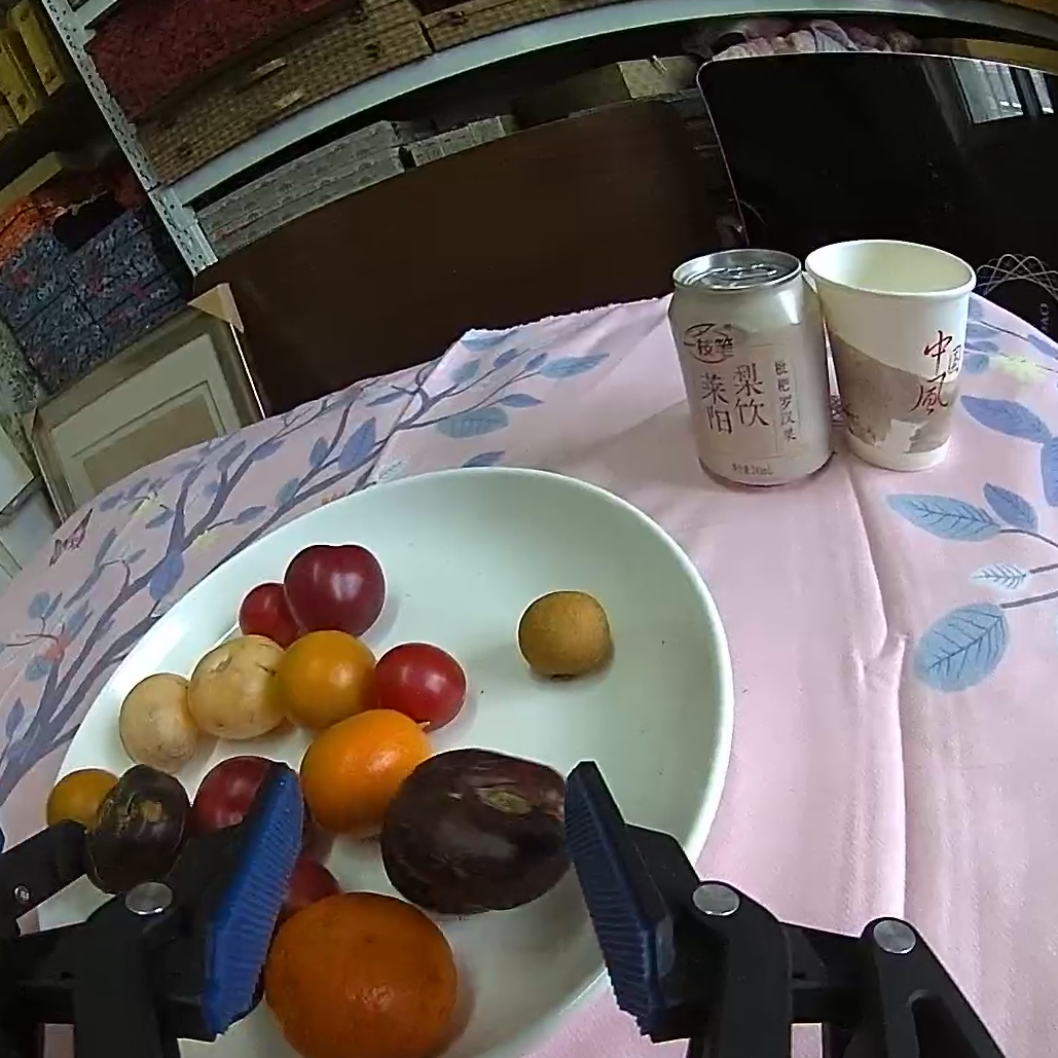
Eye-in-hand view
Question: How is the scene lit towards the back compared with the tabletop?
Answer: The background is dimmer, while the tabletop is more brightly lit.

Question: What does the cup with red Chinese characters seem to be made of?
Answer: Paper

Question: how far apart the pink tablecloth at (896,637) and the drink can at (752,370)
Roughly is fine. Tell me briefly.
Answer: Around 11cm, point to point.

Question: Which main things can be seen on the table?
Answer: There is a plate of assorted fruit, a drink can and a cup on a floral tablecloth.

Question: The small brown longan at (563,632): how wide? Roughly is fine. Tell me briefly.
Answer: About 3cm.

